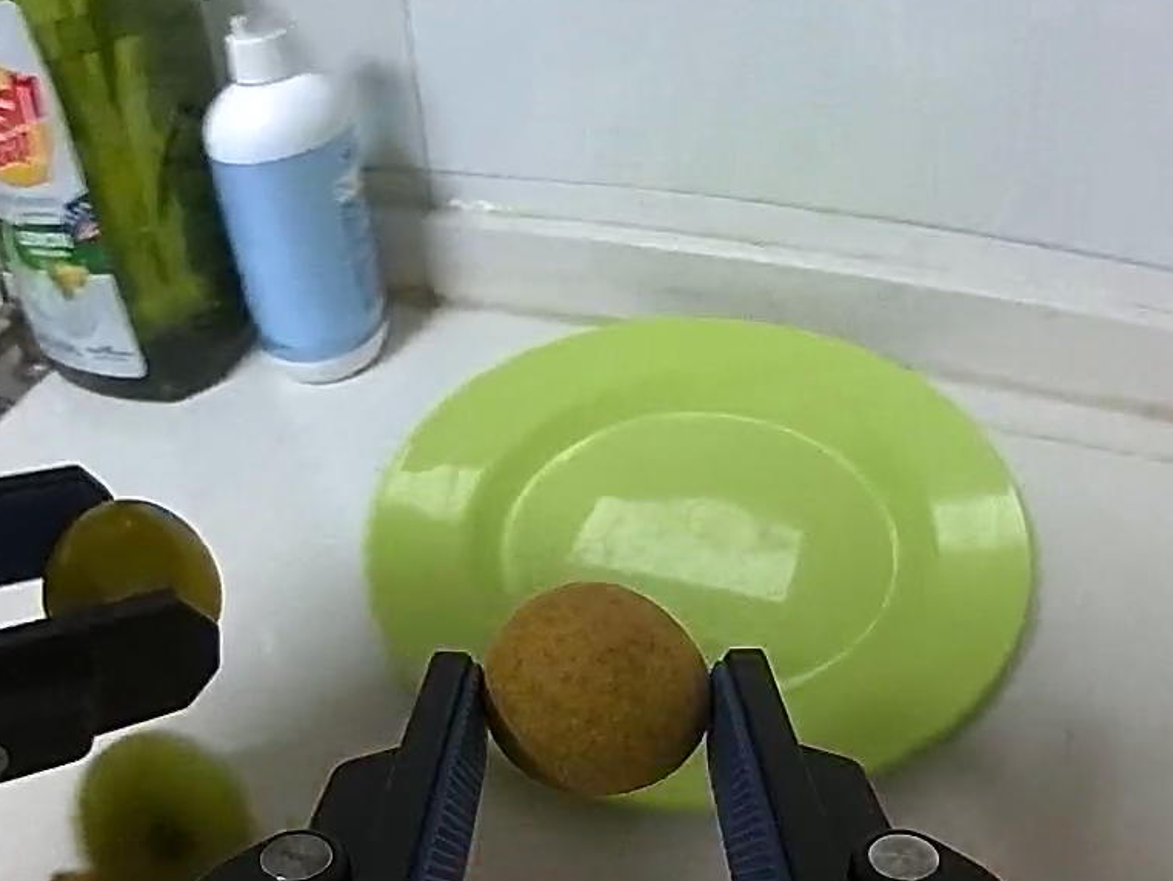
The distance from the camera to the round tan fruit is 0.109 meters.
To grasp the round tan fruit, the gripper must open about 0.029 meters.
